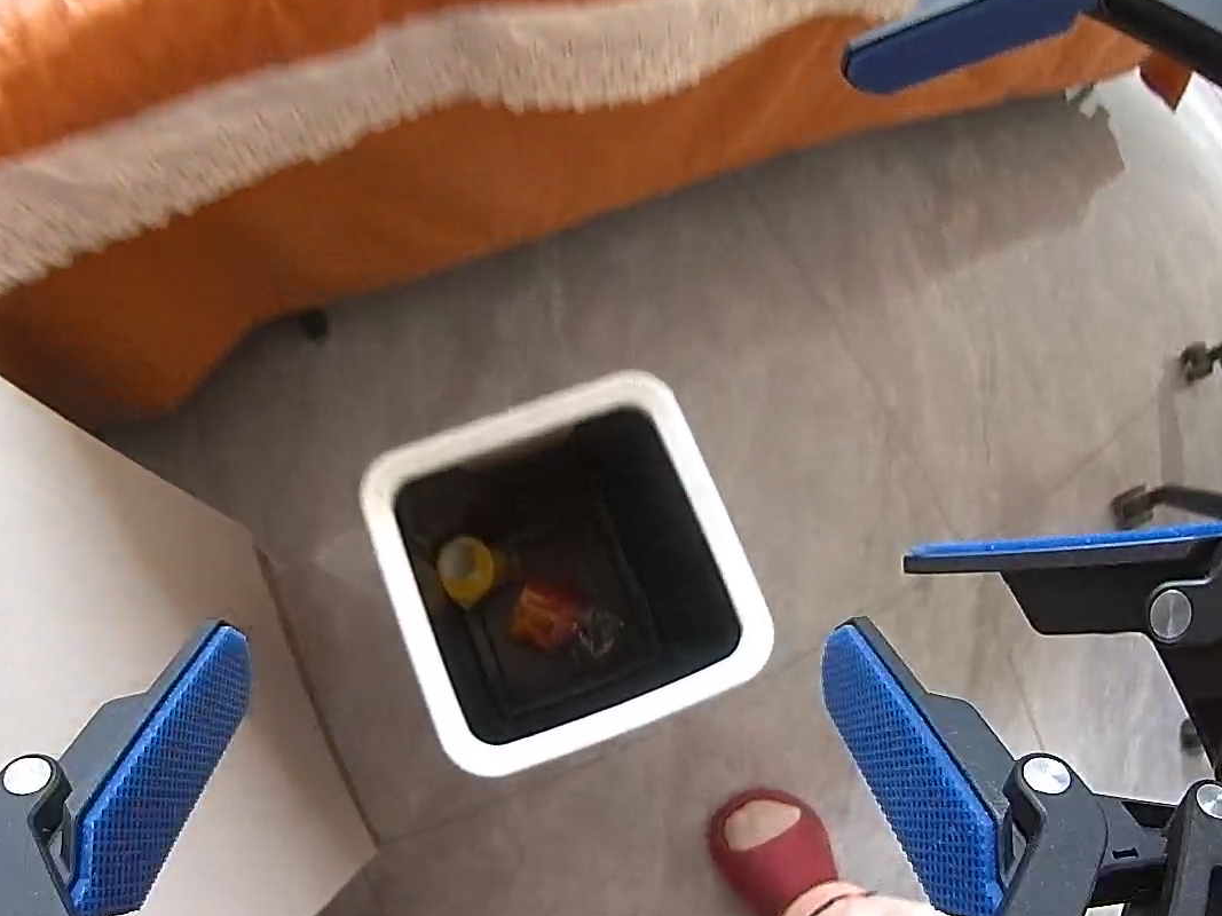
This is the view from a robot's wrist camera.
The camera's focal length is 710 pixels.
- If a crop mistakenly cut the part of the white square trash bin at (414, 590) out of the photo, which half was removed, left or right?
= left
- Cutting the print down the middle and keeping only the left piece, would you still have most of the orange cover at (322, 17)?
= yes
